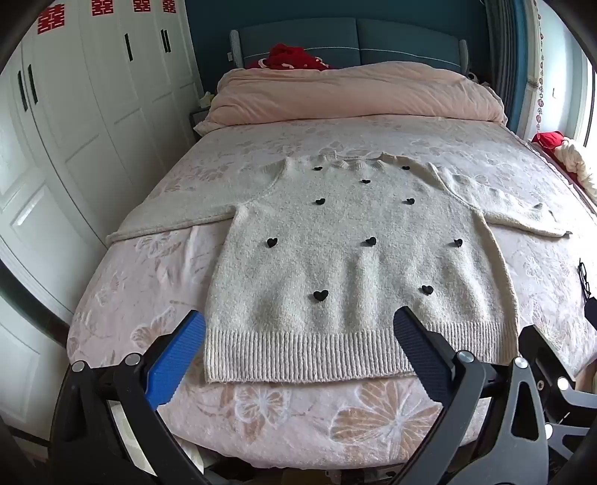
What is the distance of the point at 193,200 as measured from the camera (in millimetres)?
556

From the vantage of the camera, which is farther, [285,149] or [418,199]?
[285,149]

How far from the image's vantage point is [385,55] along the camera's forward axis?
1.22 m

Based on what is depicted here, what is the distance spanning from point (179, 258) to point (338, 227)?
0.33m

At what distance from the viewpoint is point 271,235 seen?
1.413ft

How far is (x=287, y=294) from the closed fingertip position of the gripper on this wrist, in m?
0.21

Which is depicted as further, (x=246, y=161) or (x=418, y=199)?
(x=246, y=161)

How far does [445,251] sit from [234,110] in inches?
37.71

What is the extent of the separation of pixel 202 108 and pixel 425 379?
2.01 meters

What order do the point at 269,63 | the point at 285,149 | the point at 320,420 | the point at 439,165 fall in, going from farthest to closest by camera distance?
the point at 269,63
the point at 285,149
the point at 439,165
the point at 320,420

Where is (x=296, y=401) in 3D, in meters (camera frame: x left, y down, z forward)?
(0.003, 0.197, 0.238)

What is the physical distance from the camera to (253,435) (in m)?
0.21

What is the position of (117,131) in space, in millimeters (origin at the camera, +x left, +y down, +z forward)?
(1018, -627, 870)

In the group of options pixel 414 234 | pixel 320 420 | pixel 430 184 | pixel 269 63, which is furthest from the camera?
pixel 269 63

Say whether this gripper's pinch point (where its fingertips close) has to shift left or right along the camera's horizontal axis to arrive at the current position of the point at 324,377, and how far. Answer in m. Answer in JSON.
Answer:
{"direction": "right", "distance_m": 0.032}

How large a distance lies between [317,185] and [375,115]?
0.65 metres

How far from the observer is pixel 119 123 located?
2.854 feet

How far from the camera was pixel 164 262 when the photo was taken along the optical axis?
0.42 meters

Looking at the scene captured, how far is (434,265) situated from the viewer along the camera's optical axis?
341mm

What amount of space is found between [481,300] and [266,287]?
1.165ft

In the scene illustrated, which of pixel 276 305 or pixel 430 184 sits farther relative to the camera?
pixel 430 184

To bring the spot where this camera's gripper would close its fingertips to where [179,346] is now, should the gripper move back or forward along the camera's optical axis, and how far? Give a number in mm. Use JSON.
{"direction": "back", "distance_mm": 47}

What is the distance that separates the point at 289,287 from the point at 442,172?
1.619 ft

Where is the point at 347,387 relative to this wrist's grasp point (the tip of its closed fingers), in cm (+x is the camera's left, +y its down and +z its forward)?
(-6.1, 14.4, 10.9)

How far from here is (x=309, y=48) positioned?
4.090 ft

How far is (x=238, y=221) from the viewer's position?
45.7 centimetres

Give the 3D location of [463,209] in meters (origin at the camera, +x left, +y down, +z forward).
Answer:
(-0.372, -0.076, 0.421)
